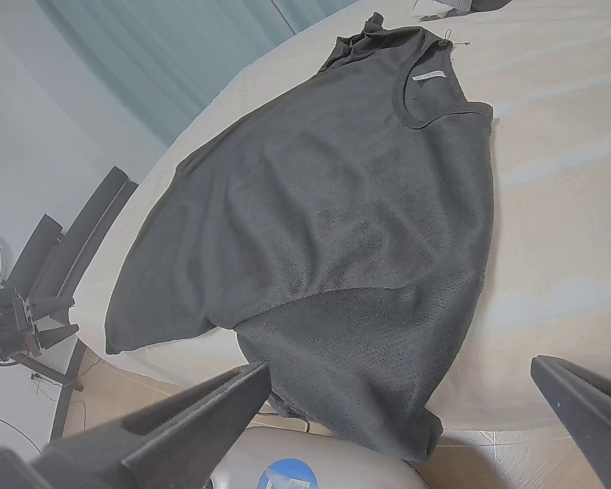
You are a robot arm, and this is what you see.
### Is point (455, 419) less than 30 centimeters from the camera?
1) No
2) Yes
2

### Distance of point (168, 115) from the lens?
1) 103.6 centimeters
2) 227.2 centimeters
2

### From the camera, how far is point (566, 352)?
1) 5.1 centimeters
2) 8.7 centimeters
2

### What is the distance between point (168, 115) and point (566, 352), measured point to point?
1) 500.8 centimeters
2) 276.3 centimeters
2

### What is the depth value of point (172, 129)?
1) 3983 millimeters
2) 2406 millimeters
2

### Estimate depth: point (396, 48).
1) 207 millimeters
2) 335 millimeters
2

